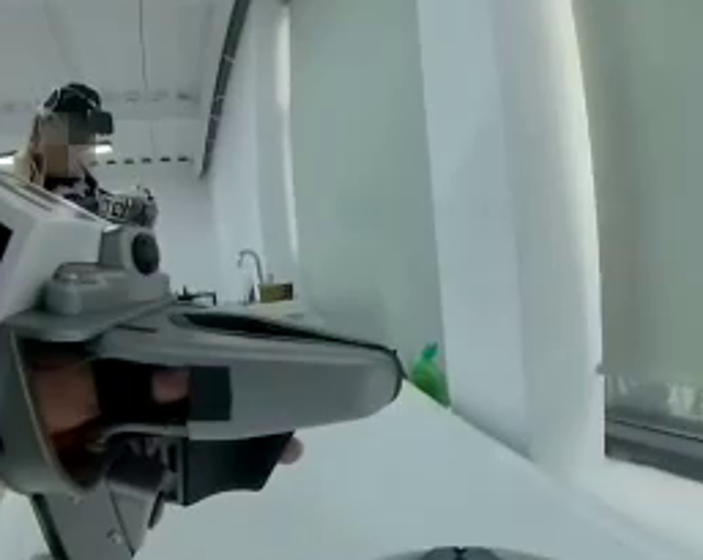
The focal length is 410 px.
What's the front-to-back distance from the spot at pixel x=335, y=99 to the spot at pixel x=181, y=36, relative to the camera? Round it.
about 121 cm
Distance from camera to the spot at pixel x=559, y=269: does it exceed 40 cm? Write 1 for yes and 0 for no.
1
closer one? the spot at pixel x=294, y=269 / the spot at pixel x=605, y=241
the spot at pixel x=605, y=241
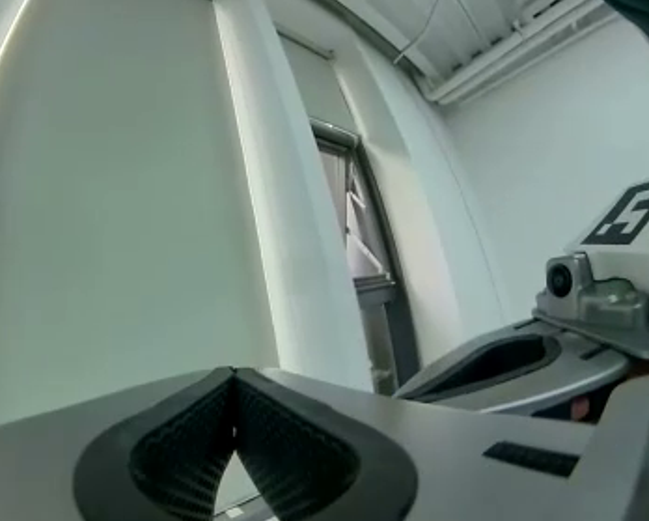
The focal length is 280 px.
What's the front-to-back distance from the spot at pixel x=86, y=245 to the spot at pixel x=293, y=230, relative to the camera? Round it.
about 28 cm
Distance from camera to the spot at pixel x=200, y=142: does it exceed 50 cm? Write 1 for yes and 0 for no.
1
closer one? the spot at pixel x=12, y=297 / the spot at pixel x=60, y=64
the spot at pixel x=12, y=297
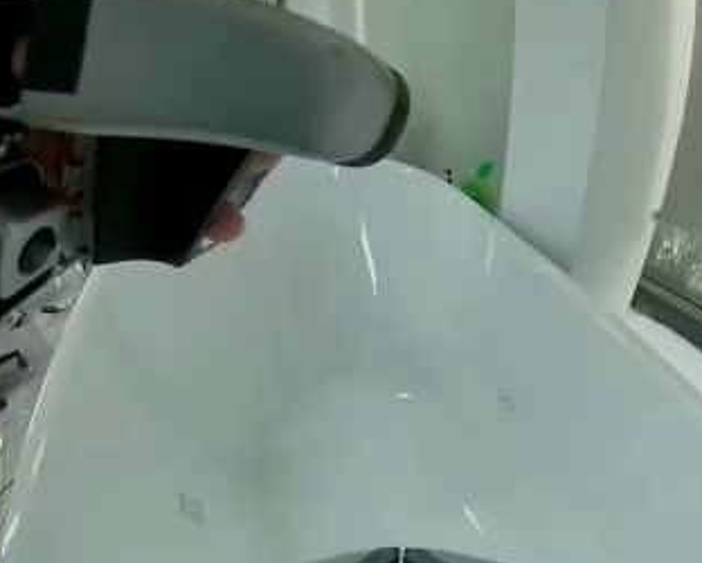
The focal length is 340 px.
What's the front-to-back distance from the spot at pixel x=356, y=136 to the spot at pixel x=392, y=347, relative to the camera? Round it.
about 72 cm
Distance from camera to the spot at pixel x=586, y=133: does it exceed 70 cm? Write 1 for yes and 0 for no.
0
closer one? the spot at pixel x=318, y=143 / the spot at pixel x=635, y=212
the spot at pixel x=318, y=143
